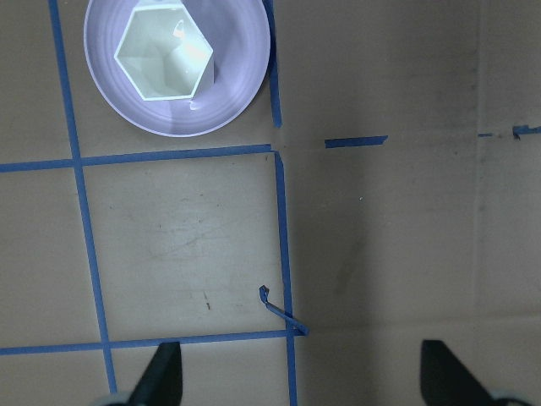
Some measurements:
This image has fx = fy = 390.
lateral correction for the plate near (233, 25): left
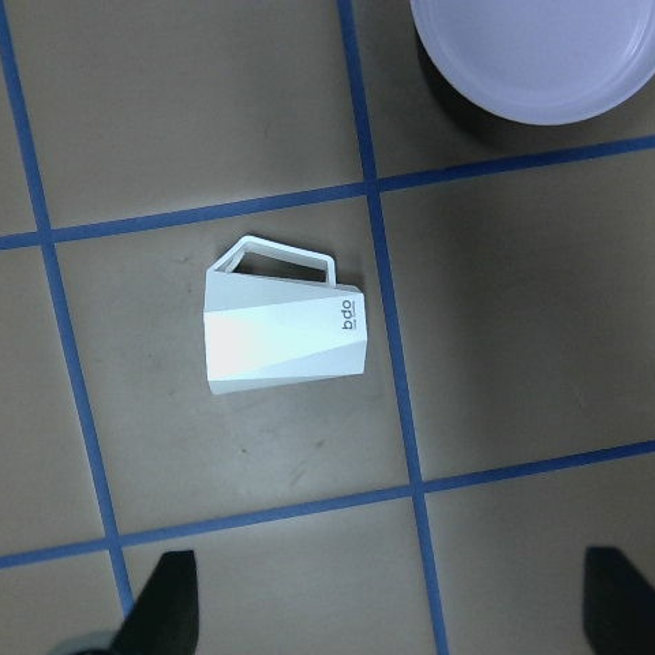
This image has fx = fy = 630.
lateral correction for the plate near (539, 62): right
